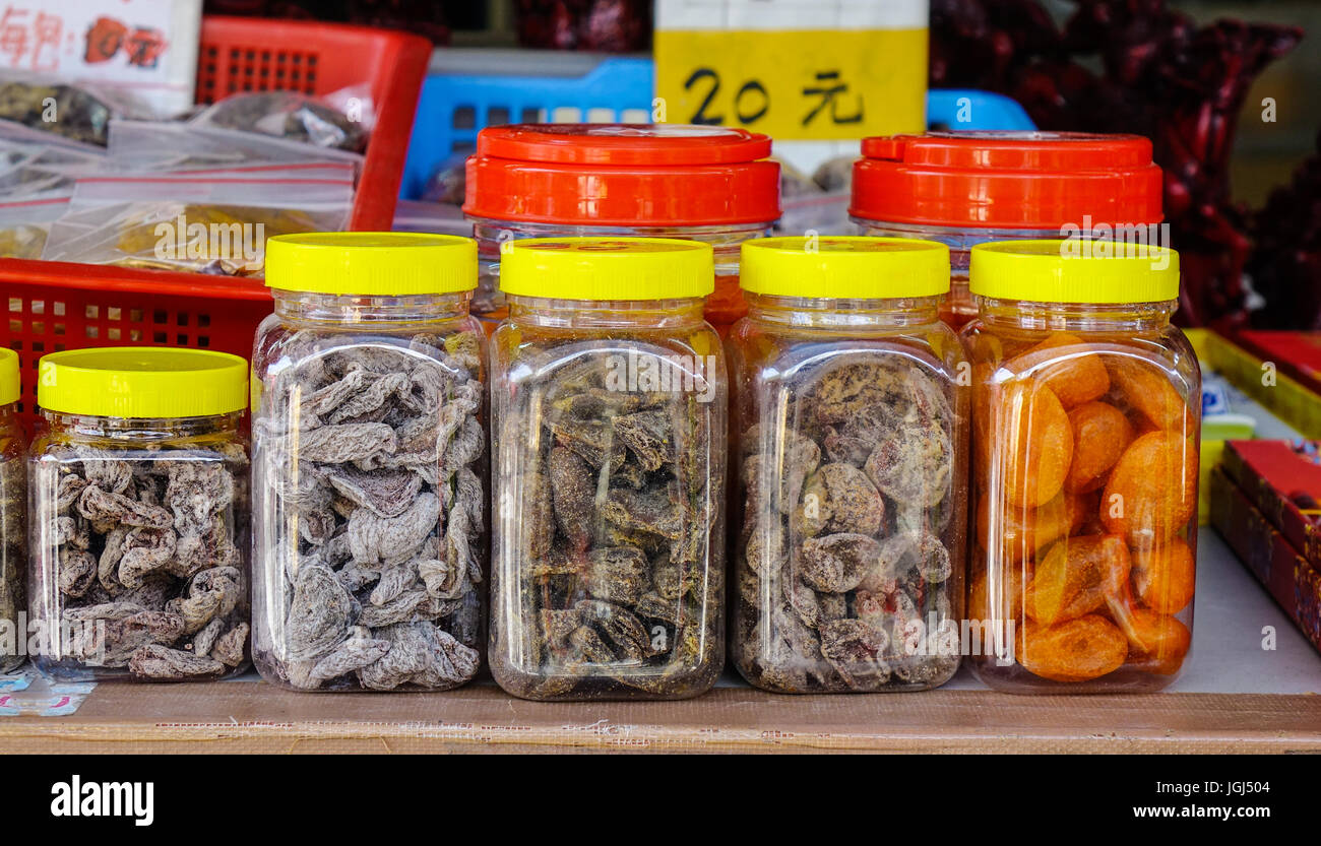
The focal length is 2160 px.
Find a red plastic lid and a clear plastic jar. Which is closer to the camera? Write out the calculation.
Red plastic lid: pixel (1008, 180), depth ≈ 87.2 cm
Clear plastic jar: pixel (609, 472), depth ≈ 78.8 cm
Depths: 78.8 < 87.2
Closer to the camera: clear plastic jar
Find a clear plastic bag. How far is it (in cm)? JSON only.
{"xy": [196, 219], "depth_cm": 101.5}
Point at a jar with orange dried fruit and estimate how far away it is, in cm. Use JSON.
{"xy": [1082, 470], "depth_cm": 80.7}
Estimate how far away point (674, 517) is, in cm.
79.4
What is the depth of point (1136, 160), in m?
0.888
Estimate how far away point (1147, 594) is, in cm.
81.8
